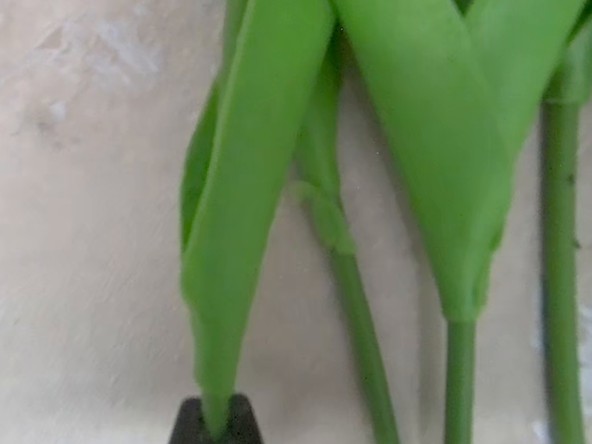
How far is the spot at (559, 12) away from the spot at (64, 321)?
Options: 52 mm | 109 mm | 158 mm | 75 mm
109 mm
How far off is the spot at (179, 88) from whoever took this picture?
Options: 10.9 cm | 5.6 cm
10.9 cm
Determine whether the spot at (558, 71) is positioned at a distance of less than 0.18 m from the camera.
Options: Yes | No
Yes
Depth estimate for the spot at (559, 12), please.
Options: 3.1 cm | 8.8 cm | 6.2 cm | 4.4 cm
8.8 cm
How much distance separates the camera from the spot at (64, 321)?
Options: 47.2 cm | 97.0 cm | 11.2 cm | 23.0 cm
11.2 cm
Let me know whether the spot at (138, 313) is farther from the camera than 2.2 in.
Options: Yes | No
Yes
